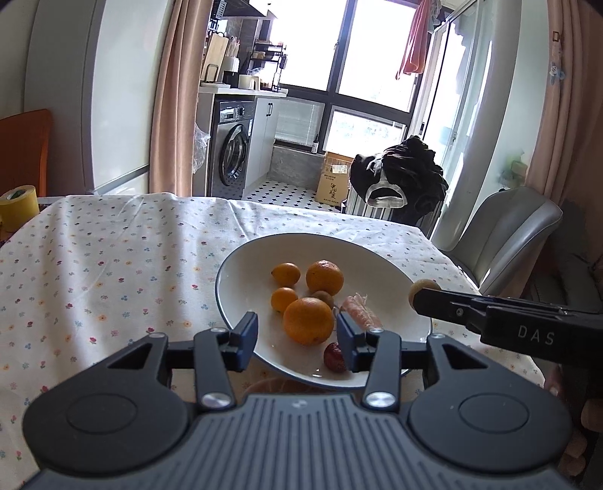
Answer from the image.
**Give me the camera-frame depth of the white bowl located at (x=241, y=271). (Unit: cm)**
I'd say 27.4 centimetres.

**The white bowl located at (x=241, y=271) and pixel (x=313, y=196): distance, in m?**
About 2.436 metres apart.

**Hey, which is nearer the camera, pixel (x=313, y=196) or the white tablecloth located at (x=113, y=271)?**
The white tablecloth located at (x=113, y=271) is in front.

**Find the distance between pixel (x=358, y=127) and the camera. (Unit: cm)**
Approximately 257.5 centimetres.

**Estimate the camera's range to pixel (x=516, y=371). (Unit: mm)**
Roughly 241 millimetres.

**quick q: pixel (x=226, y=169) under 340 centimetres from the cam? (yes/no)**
yes

